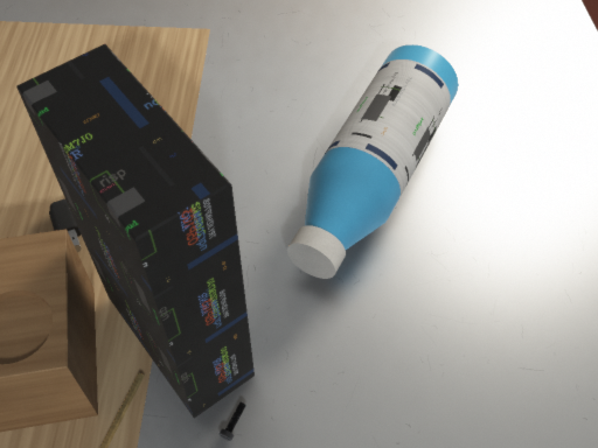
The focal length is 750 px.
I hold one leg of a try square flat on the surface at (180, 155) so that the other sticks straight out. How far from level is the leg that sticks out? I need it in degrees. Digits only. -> 90
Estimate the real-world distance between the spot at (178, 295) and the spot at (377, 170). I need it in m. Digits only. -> 0.168
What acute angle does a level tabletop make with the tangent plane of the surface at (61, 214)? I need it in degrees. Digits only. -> 1
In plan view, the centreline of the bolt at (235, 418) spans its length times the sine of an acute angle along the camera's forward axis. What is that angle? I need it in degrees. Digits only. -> 65
